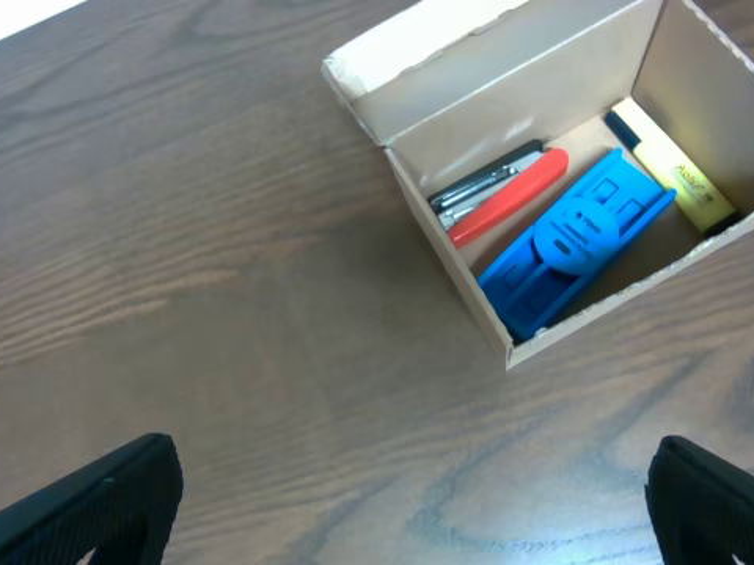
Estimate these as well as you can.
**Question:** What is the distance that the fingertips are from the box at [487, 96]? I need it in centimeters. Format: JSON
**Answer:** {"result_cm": 26.2}

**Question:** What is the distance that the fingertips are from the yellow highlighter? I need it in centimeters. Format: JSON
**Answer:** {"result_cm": 33.3}

